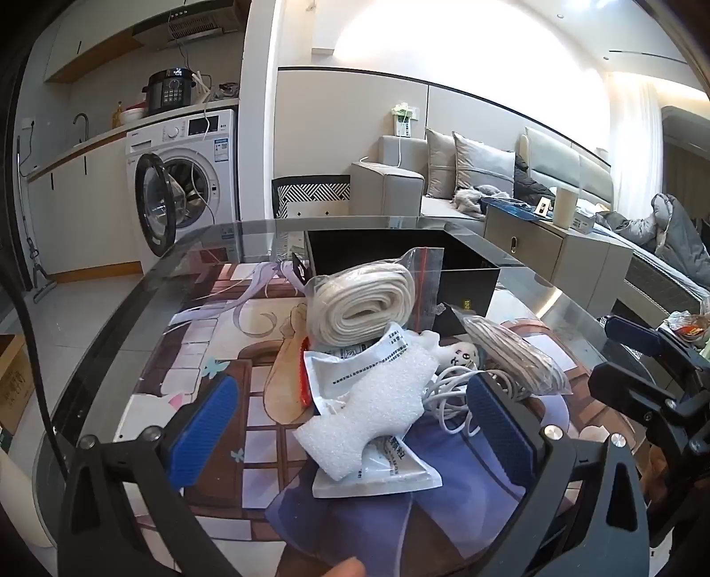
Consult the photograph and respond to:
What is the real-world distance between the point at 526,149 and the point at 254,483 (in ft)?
8.16

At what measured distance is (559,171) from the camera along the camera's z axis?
175.5cm

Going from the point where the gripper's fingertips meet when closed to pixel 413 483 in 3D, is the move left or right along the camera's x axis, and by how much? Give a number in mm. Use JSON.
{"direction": "right", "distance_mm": 33}

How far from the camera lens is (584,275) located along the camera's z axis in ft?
2.37

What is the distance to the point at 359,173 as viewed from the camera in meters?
1.46

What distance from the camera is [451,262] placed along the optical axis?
0.32 m

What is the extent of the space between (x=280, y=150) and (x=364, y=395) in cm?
180.6

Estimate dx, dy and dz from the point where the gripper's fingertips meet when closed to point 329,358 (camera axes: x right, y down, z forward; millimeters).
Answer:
(-15, 7, 43)

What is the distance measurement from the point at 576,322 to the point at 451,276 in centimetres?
25.2

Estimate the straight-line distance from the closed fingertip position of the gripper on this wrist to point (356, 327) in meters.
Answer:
0.07

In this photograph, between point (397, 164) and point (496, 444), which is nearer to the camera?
point (496, 444)

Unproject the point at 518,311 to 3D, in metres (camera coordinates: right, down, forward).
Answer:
(0.215, 0.022, 0.308)

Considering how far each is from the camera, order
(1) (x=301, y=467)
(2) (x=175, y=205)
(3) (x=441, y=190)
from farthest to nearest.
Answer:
(3) (x=441, y=190)
(2) (x=175, y=205)
(1) (x=301, y=467)

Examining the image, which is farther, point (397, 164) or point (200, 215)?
point (397, 164)

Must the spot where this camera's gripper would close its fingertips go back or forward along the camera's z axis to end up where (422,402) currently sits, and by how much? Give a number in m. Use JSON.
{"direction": "forward", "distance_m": 0.025}

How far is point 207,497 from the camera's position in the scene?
11.2cm

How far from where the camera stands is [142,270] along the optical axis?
1.29m

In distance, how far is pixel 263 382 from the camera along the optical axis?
0.20m

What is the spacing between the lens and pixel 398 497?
126 millimetres

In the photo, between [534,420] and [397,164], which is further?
[397,164]

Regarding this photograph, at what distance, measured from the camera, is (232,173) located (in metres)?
1.10

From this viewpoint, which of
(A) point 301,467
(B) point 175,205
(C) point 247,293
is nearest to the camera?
(A) point 301,467

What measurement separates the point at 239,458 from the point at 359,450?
80 mm

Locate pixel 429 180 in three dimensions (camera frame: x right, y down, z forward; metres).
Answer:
(0.489, -0.737, 1.604)

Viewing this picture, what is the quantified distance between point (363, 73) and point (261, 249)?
5.547ft

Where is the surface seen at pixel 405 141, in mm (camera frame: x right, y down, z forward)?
(339, -994, 1548)

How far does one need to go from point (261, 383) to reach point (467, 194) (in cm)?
136.5
